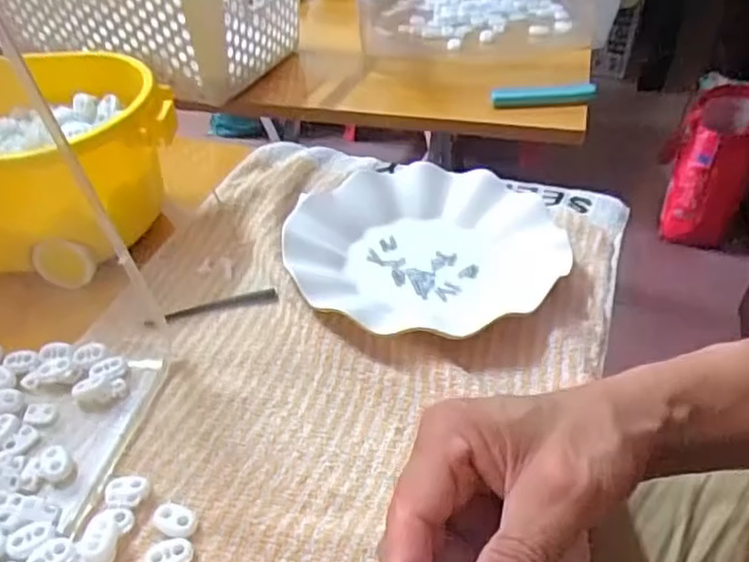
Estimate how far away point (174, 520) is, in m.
0.33
